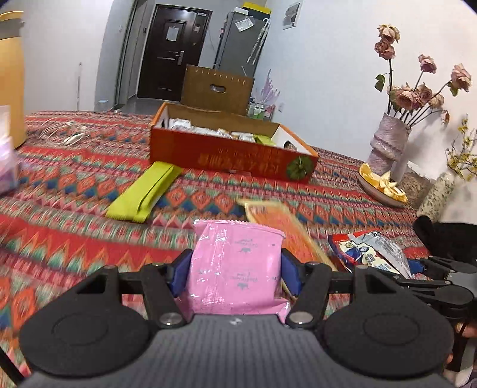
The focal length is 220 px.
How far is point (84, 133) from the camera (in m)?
0.41
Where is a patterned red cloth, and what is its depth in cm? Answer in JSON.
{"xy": [57, 236], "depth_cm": 18.6}
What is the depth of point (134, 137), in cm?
45.1
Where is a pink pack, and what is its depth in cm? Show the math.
Location: (234, 271)
Edge pixels: (190, 266), (279, 273)
Span in pixels = √((279 - 190)² + (273 - 266)²) = 89 px
True span ≈ 5.1 cm
Depth = focal length · true span / span in pixels = 220 · 5.1 / 89 = 12.6 cm
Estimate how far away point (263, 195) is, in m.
0.38
